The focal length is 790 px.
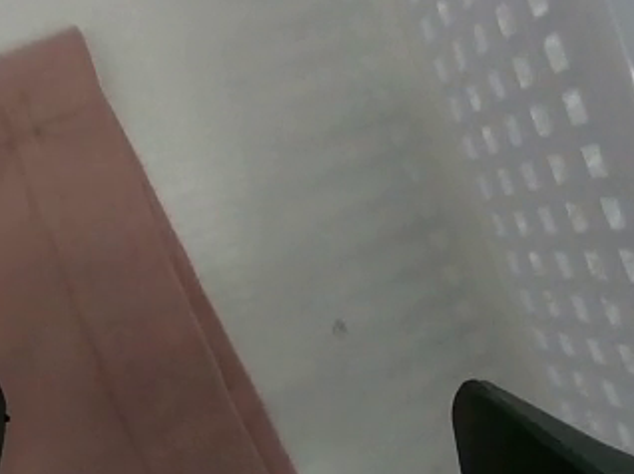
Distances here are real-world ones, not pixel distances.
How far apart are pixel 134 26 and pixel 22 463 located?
11.4cm

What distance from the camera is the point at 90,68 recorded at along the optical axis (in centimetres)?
19.7

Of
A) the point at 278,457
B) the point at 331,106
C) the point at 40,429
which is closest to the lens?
the point at 40,429

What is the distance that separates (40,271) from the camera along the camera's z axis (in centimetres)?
18.4

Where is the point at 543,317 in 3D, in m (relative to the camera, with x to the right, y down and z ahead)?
(0.059, 0.021, 0.211)

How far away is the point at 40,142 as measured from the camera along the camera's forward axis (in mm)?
187

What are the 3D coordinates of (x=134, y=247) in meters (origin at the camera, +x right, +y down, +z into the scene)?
(-0.046, 0.003, 0.194)

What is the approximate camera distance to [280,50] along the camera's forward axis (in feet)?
0.715

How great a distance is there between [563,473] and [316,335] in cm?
11.1

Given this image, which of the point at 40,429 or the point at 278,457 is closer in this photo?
the point at 40,429

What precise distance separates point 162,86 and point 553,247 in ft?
0.345

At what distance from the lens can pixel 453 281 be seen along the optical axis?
227 millimetres

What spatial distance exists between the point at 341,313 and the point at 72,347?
0.237 feet

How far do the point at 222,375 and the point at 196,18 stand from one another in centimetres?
9.4

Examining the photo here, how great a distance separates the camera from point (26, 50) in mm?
191

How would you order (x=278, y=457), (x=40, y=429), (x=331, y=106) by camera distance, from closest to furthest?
1. (x=40, y=429)
2. (x=278, y=457)
3. (x=331, y=106)

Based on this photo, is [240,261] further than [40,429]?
Yes

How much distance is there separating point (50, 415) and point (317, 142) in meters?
0.101

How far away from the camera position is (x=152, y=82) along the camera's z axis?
0.204 metres

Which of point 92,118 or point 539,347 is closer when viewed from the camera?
point 92,118

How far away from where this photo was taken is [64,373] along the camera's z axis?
0.184 metres

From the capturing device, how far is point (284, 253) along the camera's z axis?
0.211 metres

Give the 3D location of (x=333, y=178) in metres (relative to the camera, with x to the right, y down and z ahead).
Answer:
(0.004, -0.016, 0.219)
